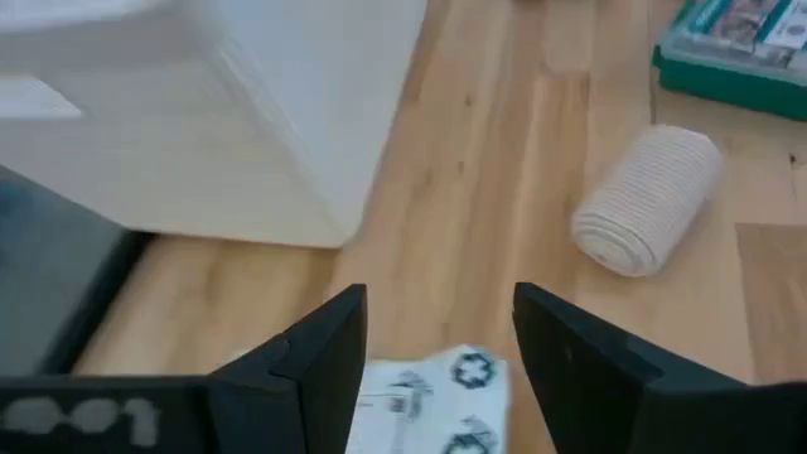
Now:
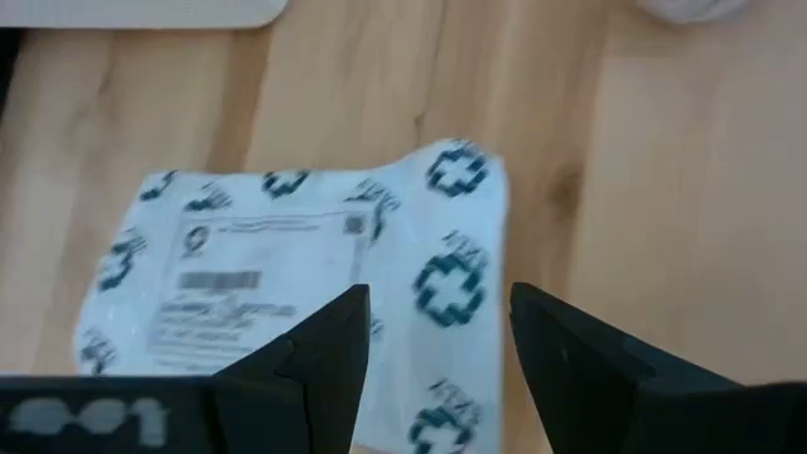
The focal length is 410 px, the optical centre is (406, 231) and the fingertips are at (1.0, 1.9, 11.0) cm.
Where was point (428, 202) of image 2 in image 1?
[452, 391]
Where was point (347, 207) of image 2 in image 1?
[392, 391]
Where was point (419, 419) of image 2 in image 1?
out of view
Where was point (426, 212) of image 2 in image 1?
[451, 399]
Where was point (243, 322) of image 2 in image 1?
out of view
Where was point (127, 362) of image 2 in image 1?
out of view
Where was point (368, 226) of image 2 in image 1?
[408, 407]
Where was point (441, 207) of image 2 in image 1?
[462, 396]
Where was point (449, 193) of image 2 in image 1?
[468, 386]
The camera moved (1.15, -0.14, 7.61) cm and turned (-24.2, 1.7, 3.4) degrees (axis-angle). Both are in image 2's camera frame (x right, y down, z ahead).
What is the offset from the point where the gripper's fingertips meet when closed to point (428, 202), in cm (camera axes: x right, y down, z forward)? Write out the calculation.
Same point in image 1: (452, 391)
Lens distortion: small
With the camera's turn undone = (452, 391) rotated by (24.2, -1.7, -3.4) degrees = (441, 208)
Parallax in x = 441 - 428 = 13 px
Pixels from centre = 441 - 406 = 35 px
Depth = (focal length * move right - pixels from centre * move ahead) / parallax = (410 * 1.15 - 35 * 7.61) / 13 = (471.5 - 266.35) / 13 = 205.15 / 13 = 15.8 cm
Right of the camera = (x - centre x) * depth / focal length = (428 - 406) * 15.8 / 410 = 0.8 cm
Down from the camera = (y - centre y) * depth / focal length = (202 - 231) * 15.8 / 410 = -1.1 cm
Offset = (right, down, depth) - fingertips = (0.8, -1.1, 15.8) - (1.0, 1.9, 11.0) = (-0.2, -3.0, 4.8) cm
Would closing now pinch that exact spot? no
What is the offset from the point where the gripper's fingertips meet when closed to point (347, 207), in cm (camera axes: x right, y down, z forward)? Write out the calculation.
Same point in image 1: (392, 391)
Lens distortion: small
With the camera's turn undone = (392, 391) rotated by (24.2, -1.7, -3.4) degrees = (385, 211)
Parallax in x = 385 - 347 = 38 px
Pixels from centre = 385 - 406 = -21 px
Depth = (focal length * move right - pixels from centre * move ahead) / parallax = (410 * 1.15 - (-21) * 7.61) / 38 = (471.5 - (-159.81)) / 38 = 631.31 / 38 = 16.6 cm
Right of the camera = (x - centre x) * depth / focal length = (347 - 406) * 16.6 / 410 = -2.4 cm
Down from the camera = (y - centre y) * depth / focal length = (207 - 231) * 16.6 / 410 = -1.0 cm
Offset = (right, down, depth) - fingertips = (-2.4, -1.0, 16.6) - (1.0, 1.9, 11.0) = (-3.4, -2.9, 5.6) cm
Would closing now pinch that exact spot? no
